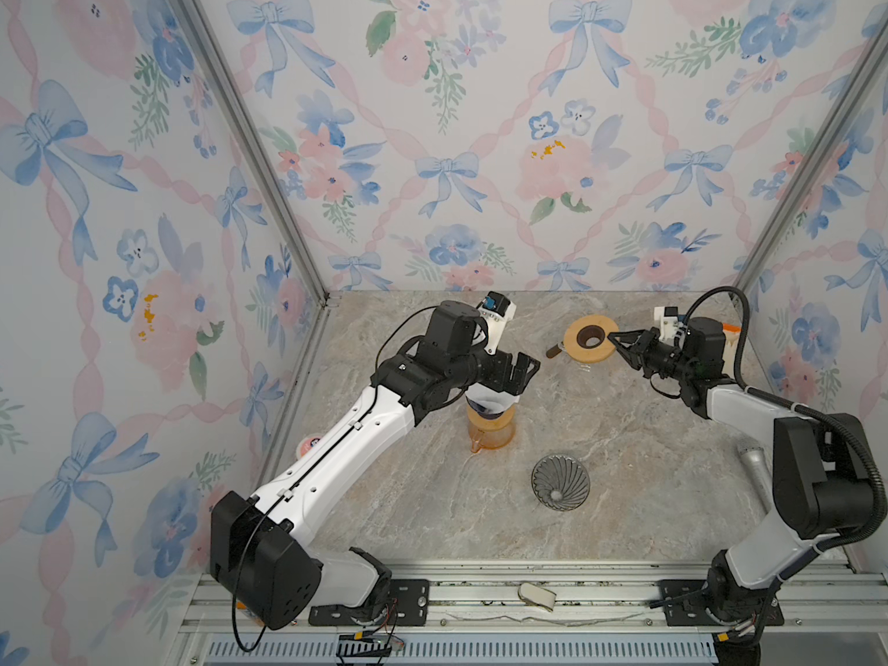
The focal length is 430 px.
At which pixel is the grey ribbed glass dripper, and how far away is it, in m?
(560, 481), 0.858 m
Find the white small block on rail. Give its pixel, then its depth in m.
(534, 594), 0.741 m
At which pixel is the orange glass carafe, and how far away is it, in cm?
(487, 430), 87.0 cm
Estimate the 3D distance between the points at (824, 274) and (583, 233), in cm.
53.5
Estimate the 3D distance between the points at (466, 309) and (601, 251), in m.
0.67
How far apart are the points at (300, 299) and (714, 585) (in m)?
1.12
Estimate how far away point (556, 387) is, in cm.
104.1
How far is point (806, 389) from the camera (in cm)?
98.9
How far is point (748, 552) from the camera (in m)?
0.62
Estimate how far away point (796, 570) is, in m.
0.57
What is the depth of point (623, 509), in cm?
85.9
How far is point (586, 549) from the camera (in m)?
0.81
